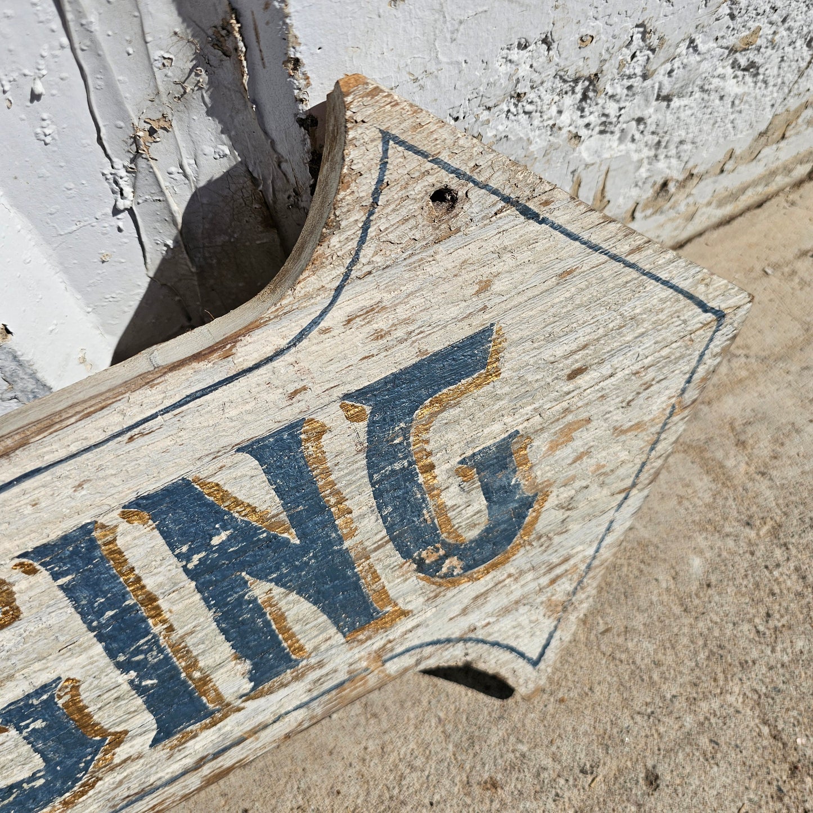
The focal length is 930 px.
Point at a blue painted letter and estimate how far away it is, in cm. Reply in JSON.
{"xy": [263, 555], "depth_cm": 40.5}
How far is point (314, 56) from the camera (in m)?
0.412
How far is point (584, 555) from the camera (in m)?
0.482
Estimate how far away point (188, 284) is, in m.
0.494
